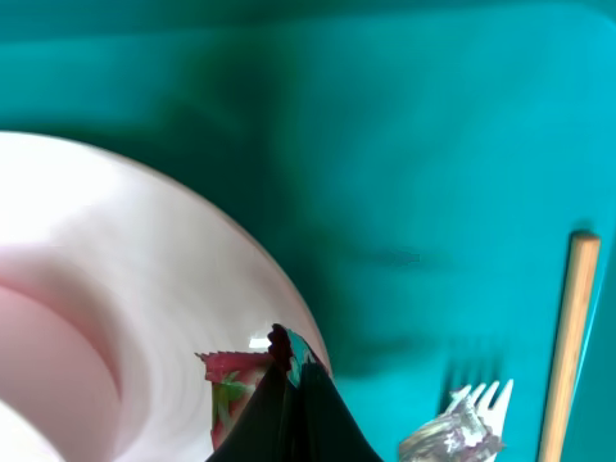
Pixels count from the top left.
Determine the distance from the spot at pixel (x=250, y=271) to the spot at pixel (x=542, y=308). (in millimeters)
106
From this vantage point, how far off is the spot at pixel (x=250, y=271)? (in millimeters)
130
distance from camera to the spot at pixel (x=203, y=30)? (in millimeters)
117
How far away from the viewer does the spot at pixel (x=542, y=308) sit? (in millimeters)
151
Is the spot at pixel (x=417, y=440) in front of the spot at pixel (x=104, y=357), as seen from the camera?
No.
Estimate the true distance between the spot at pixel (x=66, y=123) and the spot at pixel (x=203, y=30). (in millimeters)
52
